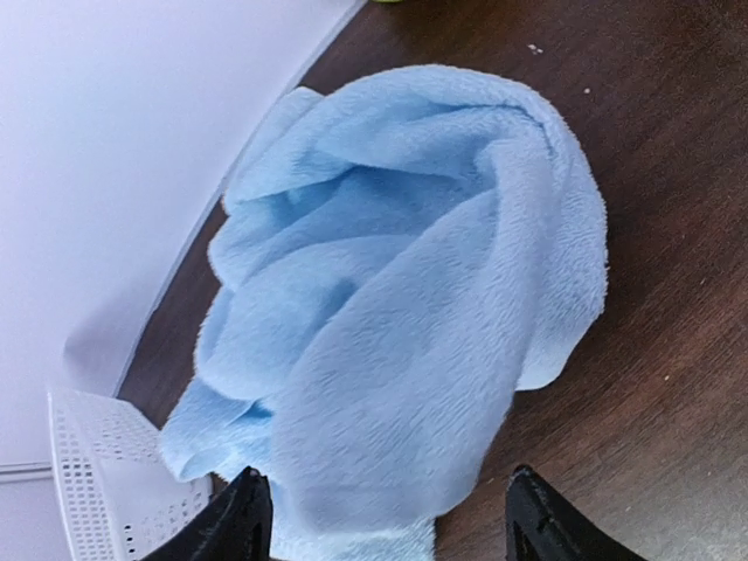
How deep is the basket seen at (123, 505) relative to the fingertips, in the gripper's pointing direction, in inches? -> 2.1
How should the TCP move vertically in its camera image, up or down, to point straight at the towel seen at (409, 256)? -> up
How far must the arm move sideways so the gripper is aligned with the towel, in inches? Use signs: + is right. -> 0.3
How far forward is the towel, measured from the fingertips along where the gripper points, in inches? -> 1.8
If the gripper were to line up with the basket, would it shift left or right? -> left
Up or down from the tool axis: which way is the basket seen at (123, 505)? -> down
